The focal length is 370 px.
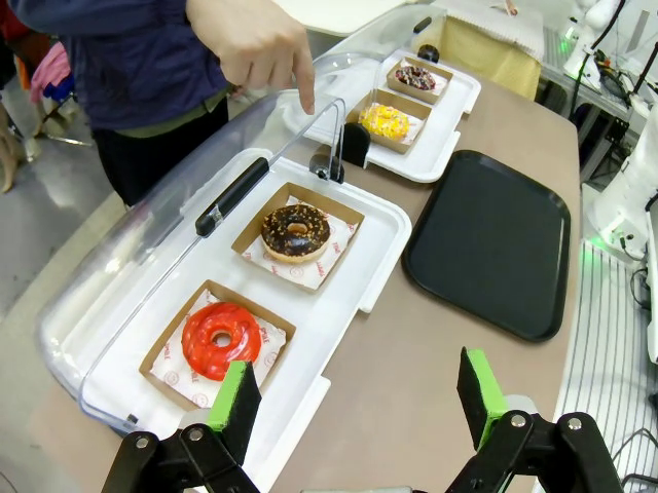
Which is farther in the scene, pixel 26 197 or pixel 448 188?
pixel 26 197

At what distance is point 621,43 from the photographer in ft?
4.303

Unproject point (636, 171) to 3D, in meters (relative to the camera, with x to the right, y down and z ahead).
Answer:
(0.732, -0.231, 0.674)

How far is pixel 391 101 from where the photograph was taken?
71.6 cm

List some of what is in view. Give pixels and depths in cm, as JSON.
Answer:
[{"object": "large black tray", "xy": [494, 238], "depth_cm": 56.7}, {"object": "red donut", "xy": [221, 340], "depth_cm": 41.0}]

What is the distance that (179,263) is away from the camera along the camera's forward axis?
1.592 feet

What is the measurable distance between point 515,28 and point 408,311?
165.2cm

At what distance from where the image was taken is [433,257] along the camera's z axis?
53.4 centimetres

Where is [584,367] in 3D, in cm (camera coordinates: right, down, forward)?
(49.6, 20.3, 60.9)

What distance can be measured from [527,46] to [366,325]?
4.810ft

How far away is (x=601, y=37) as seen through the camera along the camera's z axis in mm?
1191

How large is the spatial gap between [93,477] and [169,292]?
263 mm

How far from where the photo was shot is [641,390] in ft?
1.904

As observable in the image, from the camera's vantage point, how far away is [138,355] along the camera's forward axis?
0.405 meters

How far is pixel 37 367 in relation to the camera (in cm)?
107.5

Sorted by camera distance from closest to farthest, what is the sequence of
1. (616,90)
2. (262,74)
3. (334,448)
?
(262,74) → (334,448) → (616,90)

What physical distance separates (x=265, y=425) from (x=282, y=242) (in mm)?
234

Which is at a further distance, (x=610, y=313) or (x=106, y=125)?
(x=610, y=313)
